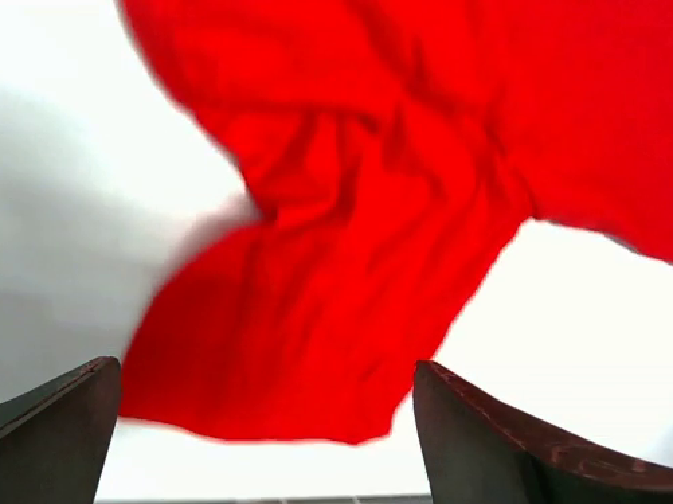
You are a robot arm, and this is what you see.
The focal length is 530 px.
- i need the depth for the red cloth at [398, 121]
Use mm.
- 212 millimeters.
- How far should the hand move laterally to line up with the red cloth (mm)?
- Right by 51 millimeters.
